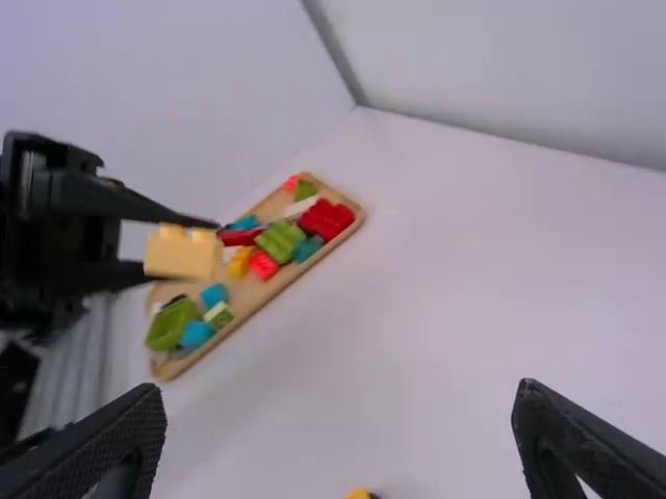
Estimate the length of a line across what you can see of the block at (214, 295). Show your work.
Actual size ~ 3.7 cm
Edges: (202, 301), (225, 290)
Size in pixels = sqrt((225 - 202)**2 + (301 - 290)**2) = 25 px
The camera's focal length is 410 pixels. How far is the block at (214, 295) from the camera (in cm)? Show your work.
Distance from the camera = focal length * actual size / size in pixels = 410 * 3.7 / 25 = 60.7 cm
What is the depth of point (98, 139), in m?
0.71
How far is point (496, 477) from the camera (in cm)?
28.1
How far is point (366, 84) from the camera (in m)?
0.85
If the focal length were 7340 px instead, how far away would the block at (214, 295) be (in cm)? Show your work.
Distance from the camera = focal length * actual size / size in pixels = 7340 * 3.7 / 25 = 1086.3 cm
